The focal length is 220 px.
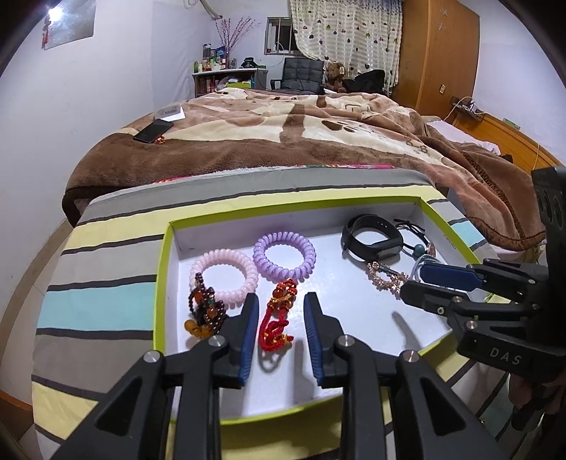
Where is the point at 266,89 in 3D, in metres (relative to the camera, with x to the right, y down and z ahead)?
(-0.141, -1.667, 1.932)

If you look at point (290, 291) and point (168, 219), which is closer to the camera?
point (290, 291)

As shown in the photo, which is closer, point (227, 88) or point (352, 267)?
point (352, 267)

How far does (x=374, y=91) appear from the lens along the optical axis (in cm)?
169.2

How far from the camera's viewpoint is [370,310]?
0.498ft

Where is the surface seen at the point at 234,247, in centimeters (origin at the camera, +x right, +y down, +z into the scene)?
(-4.0, 0.4, 18.9)

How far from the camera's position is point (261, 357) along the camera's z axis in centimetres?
12.5

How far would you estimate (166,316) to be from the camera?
4.70 inches

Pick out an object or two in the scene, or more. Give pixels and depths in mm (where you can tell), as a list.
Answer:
- dark bead bracelet [205,308]
- green-rimmed tray [161,279]: 128 mm
- red knotted charm [277,322]: 130 mm

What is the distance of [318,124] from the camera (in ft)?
2.252

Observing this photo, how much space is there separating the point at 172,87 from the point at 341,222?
2207mm

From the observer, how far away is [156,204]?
0.231 meters

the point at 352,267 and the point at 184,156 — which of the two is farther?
the point at 184,156

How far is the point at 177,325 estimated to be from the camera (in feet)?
0.439

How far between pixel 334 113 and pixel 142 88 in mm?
1498

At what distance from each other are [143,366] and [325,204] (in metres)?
0.187

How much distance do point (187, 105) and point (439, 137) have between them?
1320 millimetres

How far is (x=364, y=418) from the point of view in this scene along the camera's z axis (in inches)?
1.62
